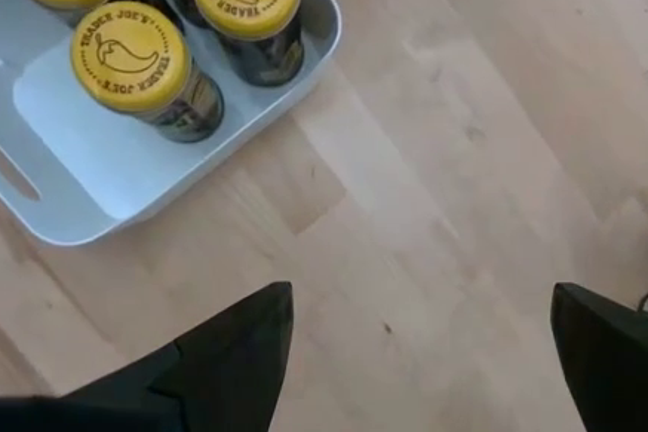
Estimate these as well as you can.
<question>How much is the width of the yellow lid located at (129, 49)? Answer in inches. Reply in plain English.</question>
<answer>About 2.0 inches across.</answer>
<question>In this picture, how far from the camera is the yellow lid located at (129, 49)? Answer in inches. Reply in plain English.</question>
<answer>8.3 inches.</answer>
